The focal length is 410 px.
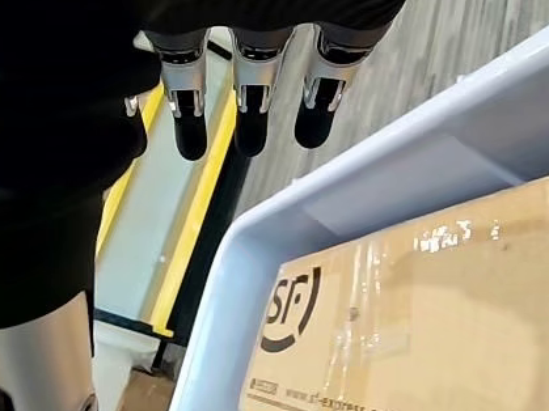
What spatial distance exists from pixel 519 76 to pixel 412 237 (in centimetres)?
9.1

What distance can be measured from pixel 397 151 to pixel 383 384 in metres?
0.108

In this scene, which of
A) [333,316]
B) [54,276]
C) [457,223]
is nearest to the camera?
[54,276]

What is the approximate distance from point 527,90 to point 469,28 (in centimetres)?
76.4

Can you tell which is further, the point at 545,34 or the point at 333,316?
the point at 333,316

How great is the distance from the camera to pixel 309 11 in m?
0.084

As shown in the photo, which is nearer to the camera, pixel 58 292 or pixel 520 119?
pixel 58 292

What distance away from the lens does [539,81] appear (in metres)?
0.143

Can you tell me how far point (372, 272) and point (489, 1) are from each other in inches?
29.82

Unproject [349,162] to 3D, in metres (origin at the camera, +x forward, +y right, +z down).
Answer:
(0.218, 0.039, -0.022)

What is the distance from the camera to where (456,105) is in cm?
16.4

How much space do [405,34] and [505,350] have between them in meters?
0.933

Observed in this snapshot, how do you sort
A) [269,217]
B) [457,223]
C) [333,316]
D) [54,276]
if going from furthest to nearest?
1. [269,217]
2. [333,316]
3. [457,223]
4. [54,276]

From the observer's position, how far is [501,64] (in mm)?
149

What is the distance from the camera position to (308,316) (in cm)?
26.7

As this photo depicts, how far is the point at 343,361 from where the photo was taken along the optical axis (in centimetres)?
22.3

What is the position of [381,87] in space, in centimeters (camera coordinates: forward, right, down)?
(97.3, 24.4, -27.0)

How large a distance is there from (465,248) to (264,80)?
0.113 metres

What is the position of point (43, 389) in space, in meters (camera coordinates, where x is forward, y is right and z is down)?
(0.068, -0.040, 0.032)

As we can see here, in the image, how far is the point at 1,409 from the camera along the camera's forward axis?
67mm

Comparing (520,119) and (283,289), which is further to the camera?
(283,289)

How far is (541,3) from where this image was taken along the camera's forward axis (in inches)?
27.09

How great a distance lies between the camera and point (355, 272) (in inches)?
9.50
